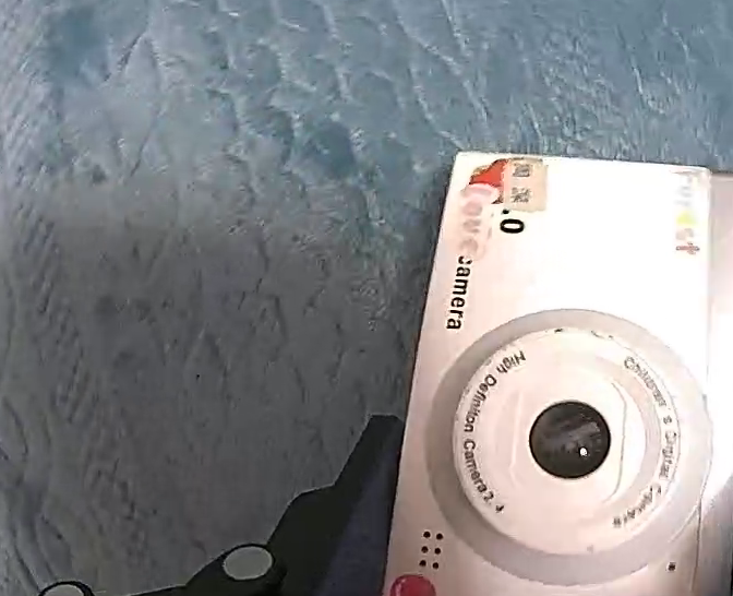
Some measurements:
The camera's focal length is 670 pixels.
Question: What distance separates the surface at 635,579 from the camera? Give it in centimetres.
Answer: 8.8 centimetres

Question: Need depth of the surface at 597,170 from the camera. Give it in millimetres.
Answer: 108 millimetres

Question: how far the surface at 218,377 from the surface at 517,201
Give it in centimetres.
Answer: 6.8 centimetres

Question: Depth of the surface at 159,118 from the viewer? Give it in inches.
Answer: 5.2 inches

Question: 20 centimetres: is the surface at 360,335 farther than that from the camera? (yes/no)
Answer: No

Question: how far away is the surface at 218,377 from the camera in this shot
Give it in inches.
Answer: 5.2 inches

